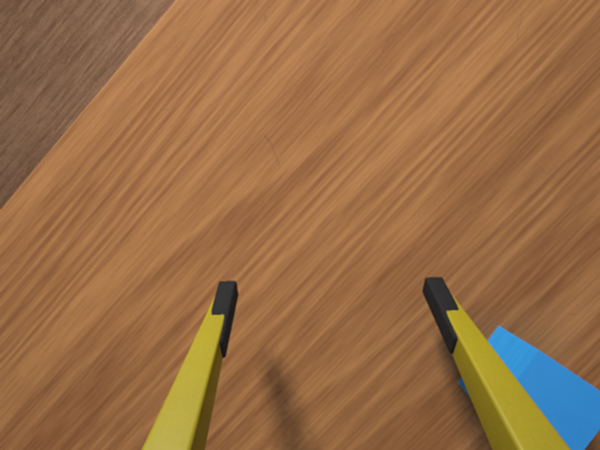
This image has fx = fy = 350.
Prompt: From this vantage point, how far off is the cube at column 551, row 389 in centimeters?
Response: 10.4 cm

Prompt: please estimate depth for the spot at pixel column 268, row 164
(Unit: centimeters)
Response: 14.1 cm

Prompt: Estimate how far from the lens the spot at pixel column 316, row 217 is. (Unit: centimeters)
Response: 13.9 cm

Prompt: Where along the depth axis is the spot at pixel column 127, row 185, counting from the camera in centimeters?
Response: 14.8 cm

Prompt: how far away is the spot at pixel column 352, row 171 from the camera in this shot
(Unit: centimeters)
Response: 13.7 cm

